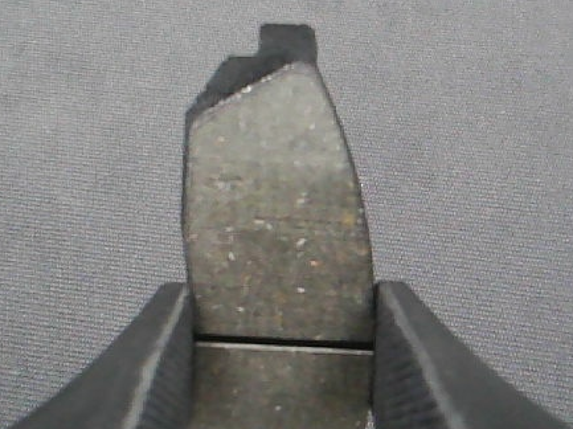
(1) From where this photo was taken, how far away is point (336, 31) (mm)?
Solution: It's 390 millimetres away.
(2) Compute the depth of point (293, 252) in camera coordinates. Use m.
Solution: Its depth is about 0.115 metres.
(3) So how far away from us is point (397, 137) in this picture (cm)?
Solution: Point (397, 137) sits about 35.4 centimetres away.
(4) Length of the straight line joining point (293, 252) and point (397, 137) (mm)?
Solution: Around 251 millimetres, point to point.
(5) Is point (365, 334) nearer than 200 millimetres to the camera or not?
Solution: yep
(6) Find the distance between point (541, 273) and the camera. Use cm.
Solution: It's roughly 31.7 centimetres from the lens.
